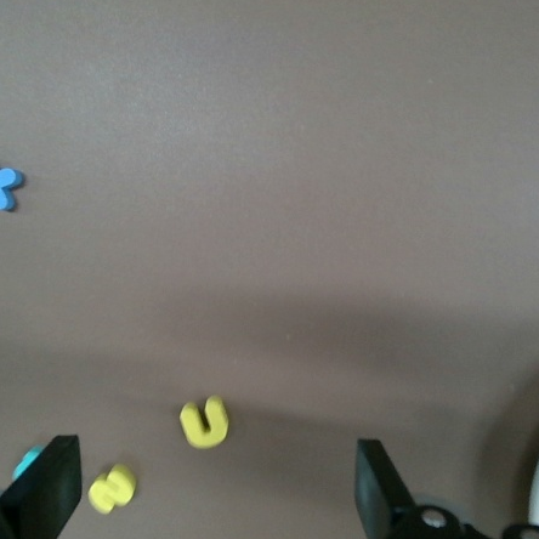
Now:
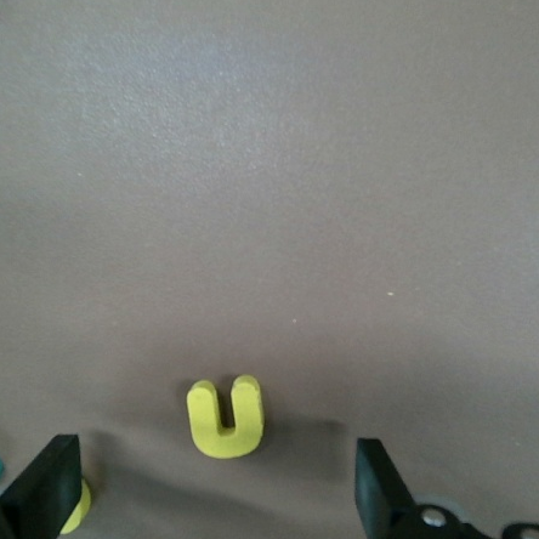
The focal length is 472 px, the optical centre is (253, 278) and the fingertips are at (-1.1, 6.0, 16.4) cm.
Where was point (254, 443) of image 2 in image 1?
[223, 435]
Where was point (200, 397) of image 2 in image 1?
[188, 414]
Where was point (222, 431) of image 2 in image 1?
[205, 431]
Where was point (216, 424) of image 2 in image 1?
[200, 427]
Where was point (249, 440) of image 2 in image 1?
[221, 433]
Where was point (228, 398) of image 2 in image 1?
[204, 412]
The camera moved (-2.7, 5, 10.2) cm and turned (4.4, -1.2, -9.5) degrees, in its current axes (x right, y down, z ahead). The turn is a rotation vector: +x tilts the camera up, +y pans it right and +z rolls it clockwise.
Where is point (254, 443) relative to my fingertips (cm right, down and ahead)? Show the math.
In image 1: (223, 435)
Lens distortion: small
With the camera's turn undone = (223, 435) rotated by (-4.4, 1.2, 9.5) degrees = (203, 469)
Shift in x = 203 - 254 = -51 px
Pixels from centre = 203 - 253 = -50 px
Depth = (focal length × move right - pixels from centre × move ahead) / shift = (472 × (-2.7) - (-50) × 10.2) / (-51) = (-1274.4 - (-510)) / (-51) = -764.4 / (-51) = 15.0 cm
Right of the camera = (x - centre x) × depth / focal length = (254 - 253) × 15.0 / 472 = 0.0 cm
Down from the camera = (y - centre y) × depth / focal length = (443 - 278) × 15.0 / 472 = 5.2 cm
Offset = (right, down, depth) - fingertips = (0.0, 5.2, 15.0) - (-1.1, 6.0, 16.4) = (1.1, -0.8, -1.4) cm
Would closing now pinch that exact spot? yes
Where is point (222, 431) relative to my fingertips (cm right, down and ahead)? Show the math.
In image 1: (205, 431)
Lens distortion: small
With the camera's turn undone = (205, 431) rotated by (-4.4, 1.2, 9.5) degrees = (185, 462)
Shift in x = 185 - 222 = -37 px
Pixels from centre = 185 - 253 = -68 px
Depth = (focal length × move right - pixels from centre × move ahead) / shift = (472 × (-2.7) - (-68) × 10.2) / (-37) = (-1274.4 - (-693.6)) / (-37) = -580.8 / (-37) = 15.7 cm
Right of the camera = (x - centre x) × depth / focal length = (222 - 253) × 15.7 / 472 = -1.0 cm
Down from the camera = (y - centre y) × depth / focal length = (431 - 278) × 15.7 / 472 = 5.1 cm
Offset = (right, down, depth) - fingertips = (-1.0, 5.1, 15.7) - (-1.1, 6.0, 16.4) = (0.1, -0.9, -0.7) cm
Would closing now pinch that exact spot? yes
